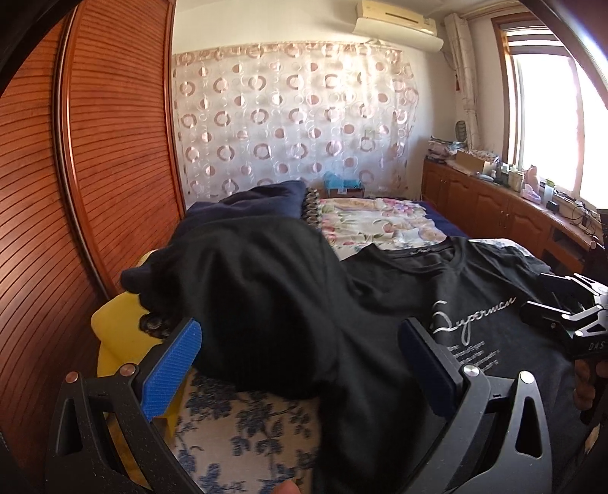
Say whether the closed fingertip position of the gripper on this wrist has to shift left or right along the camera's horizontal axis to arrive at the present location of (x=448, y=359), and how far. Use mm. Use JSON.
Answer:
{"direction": "right", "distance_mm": 58}

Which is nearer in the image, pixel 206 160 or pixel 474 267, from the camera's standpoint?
pixel 474 267

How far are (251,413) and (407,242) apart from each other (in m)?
0.99

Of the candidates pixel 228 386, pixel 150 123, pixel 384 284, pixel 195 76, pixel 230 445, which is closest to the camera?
pixel 230 445

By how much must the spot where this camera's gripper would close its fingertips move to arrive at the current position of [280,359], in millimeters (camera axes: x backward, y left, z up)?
(-33, 13, -42)

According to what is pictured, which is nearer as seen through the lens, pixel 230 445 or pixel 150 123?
pixel 230 445

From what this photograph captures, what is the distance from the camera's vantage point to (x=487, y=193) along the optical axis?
121.6cm

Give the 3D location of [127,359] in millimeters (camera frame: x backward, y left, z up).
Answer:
(-266, 265, -159)

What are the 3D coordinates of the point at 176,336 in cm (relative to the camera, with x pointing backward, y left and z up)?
(-9.1, 5.5, -3.6)

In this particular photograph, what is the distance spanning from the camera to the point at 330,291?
0.783ft

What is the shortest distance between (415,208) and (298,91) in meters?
1.29

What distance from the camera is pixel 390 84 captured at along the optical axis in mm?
1532

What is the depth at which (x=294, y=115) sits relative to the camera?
5.488 ft

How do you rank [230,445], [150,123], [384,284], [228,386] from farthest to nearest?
1. [150,123]
2. [384,284]
3. [228,386]
4. [230,445]

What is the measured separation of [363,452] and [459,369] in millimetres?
131

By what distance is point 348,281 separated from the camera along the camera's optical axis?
0.28 m

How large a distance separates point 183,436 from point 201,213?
27.6cm

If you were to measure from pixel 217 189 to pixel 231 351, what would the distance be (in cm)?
198.9

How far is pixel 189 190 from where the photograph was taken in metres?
1.89

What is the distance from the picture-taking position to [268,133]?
5.665 feet

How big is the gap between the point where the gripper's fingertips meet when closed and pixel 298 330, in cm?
3.7

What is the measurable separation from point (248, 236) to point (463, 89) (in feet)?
7.81

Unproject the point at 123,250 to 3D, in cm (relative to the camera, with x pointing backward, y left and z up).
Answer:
(-60.7, 56.8, 1.9)

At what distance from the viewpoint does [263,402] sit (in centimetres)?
18.0

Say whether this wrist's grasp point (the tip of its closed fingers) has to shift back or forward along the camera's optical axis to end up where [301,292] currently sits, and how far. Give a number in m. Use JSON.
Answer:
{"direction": "forward", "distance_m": 0.059}

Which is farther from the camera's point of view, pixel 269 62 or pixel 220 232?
pixel 269 62

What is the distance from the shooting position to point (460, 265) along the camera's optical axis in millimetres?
332
